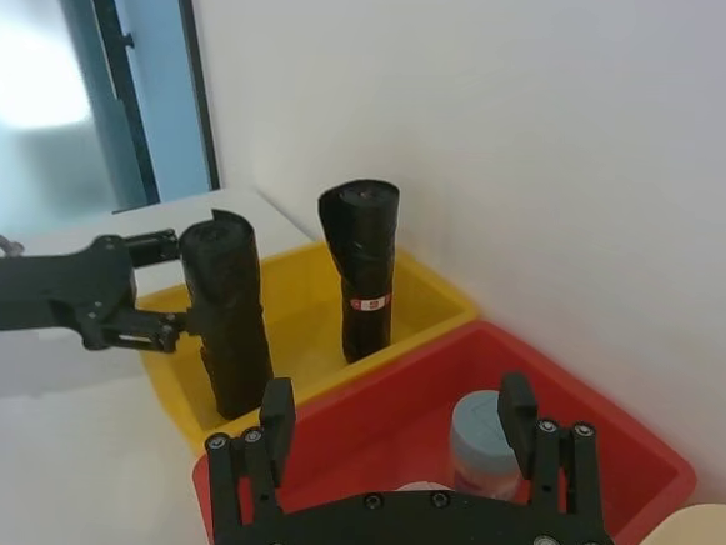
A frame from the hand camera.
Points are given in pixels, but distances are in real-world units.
How long would a straight line from pixel [539, 474] to pixel [164, 451] be? Tell me briefly. The distance of pixel [539, 474] from pixel [164, 451] is about 31.6 cm.
Any idea how far pixel [715, 333] is from pixel [276, 248]? Tell me briefly. The Euclidean distance from pixel [715, 333] to pixel [276, 248] measures 45.4 cm.
How much distance separates the camera from pixel [111, 271]? Tell me briefly. Looking through the camera, pixel [111, 271] is about 31.3 cm away.
Between pixel [602, 409] and pixel [539, 474], which is at greater depth? Use a full sentence. Comparing pixel [602, 409] with pixel [539, 474], the object at greater depth is pixel [602, 409].
Looking at this photo, is pixel [276, 248] or pixel [164, 451] farther from where the picture was taken? Use a full sentence. Looking at pixel [276, 248] and pixel [164, 451], the one further back is pixel [276, 248].
What depth does the camera see pixel [279, 191] at? Tell me briefly. Along the camera's viewing axis, pixel [279, 191] is 67.8 cm out.
